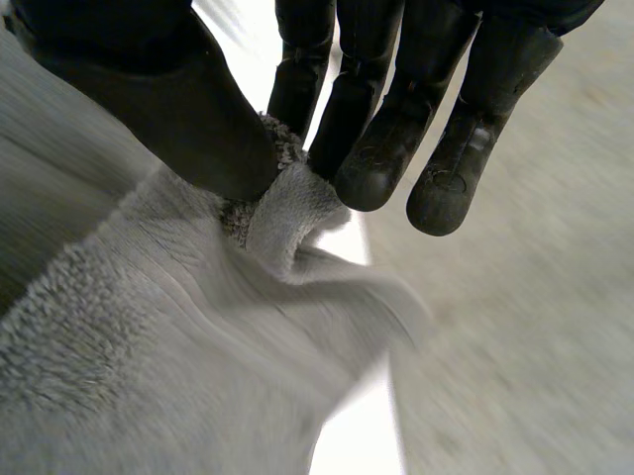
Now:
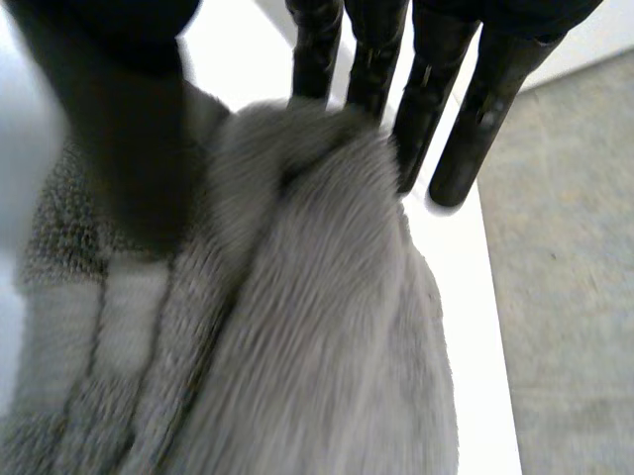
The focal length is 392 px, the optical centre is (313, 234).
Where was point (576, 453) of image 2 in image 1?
[424, 343]
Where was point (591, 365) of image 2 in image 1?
[435, 268]
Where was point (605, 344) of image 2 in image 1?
[445, 248]
